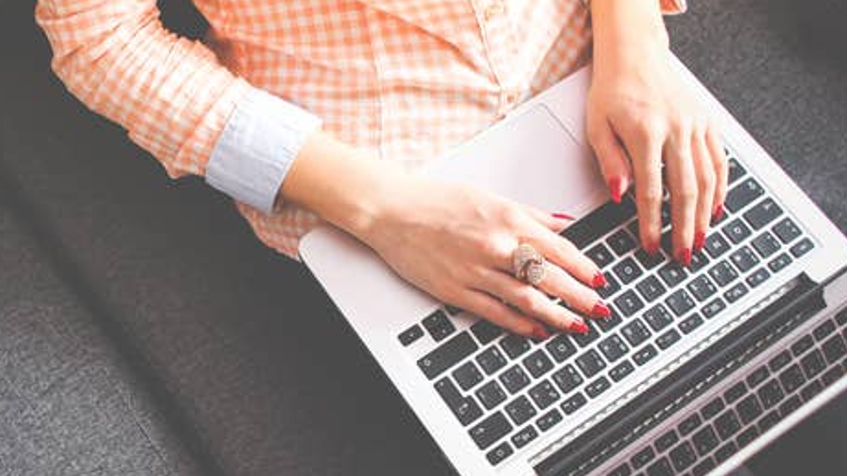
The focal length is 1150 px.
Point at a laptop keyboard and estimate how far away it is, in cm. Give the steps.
Location: (620, 340)
Endpoints: (451, 407), (785, 215)
Apparent size = √((785 - 451)² + (407 - 215)²) = 385 px
Actual size ≈ 27.2 cm
Depth = focal length × actual size / apparent size = 1150 × 27.2 / 385 = 81.2 cm
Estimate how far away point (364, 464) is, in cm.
91.1
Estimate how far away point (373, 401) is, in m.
0.925
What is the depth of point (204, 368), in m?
0.946
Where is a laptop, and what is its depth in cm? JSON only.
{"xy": [653, 344], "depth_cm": 80.8}
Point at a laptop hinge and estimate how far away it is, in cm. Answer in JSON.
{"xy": [678, 383], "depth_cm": 80.5}
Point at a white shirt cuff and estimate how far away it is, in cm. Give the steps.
Location: (258, 147)
Endpoints: (232, 197), (283, 102)
Apparent size = √((283 - 232)² + (197 - 102)²) = 108 px
Actual size ≈ 8.0 cm
Depth = focal length × actual size / apparent size = 1150 × 8.0 / 108 = 85.2 cm
